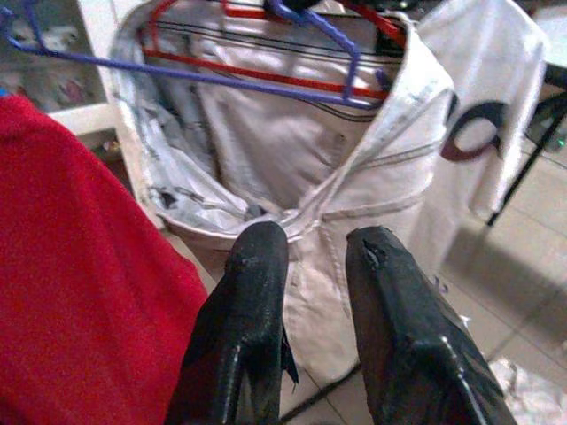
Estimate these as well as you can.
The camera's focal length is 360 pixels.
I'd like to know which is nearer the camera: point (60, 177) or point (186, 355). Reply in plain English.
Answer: I'd say point (186, 355).
